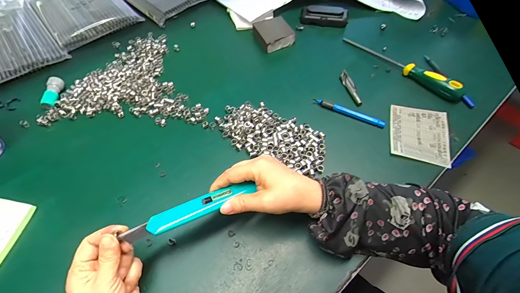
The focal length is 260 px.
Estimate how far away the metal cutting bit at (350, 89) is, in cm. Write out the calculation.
Edges: (340, 72), (361, 104)
Physical span across the view ≈ 7.0 cm
Span in pixels = √((361 − 340)² + (104 − 72)²) = 38 px
Distance from the camera = focal length × physical span ÷ span in pixels = 260 × 7.0 ÷ 38 = 47.9 cm
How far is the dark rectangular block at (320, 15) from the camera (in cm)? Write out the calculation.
Edges: (300, 15), (347, 18)
Physical span across the view ≈ 10.5 cm
Span in pixels = √((347 − 300)² + (18 − 15)²) = 47 px
Distance from the camera = focal length × physical span ÷ span in pixels = 260 × 10.5 ÷ 47 = 58.1 cm
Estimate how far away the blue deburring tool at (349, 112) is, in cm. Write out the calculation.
Edges: (315, 100), (386, 125)
Physical span across the view ≈ 12.9 cm
Span in pixels = √((386 − 315)² + (125 − 100)²) = 75 px
Distance from the camera = focal length × physical span ÷ span in pixels = 260 × 12.9 ÷ 75 = 44.7 cm
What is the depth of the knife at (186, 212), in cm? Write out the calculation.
Edges: (120, 240), (255, 184)
Physical span across the view ≈ 16.4 cm
Span in pixels = √((255 − 120)² + (240 − 184)²) = 146 px
Distance from the camera = focal length × physical span ÷ span in pixels = 260 × 16.4 ÷ 146 = 29.2 cm
